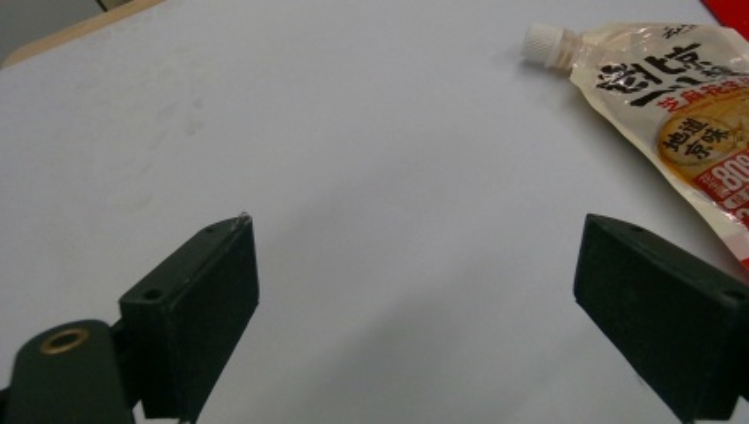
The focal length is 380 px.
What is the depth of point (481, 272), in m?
0.15
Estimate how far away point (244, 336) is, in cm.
15.0
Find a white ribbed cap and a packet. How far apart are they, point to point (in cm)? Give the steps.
White ribbed cap: pixel (544, 36), depth ≈ 19.9 cm
Packet: pixel (659, 75), depth ≈ 18.6 cm
Gap across the image ≈ 5.6 cm
Depth gap = 19.9 - 18.6 = 1.3 cm
Distance = √(gap across the image² + depth gap²) = √(5.6² + 1.3²) = 5.7 cm
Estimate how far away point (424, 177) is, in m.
0.18
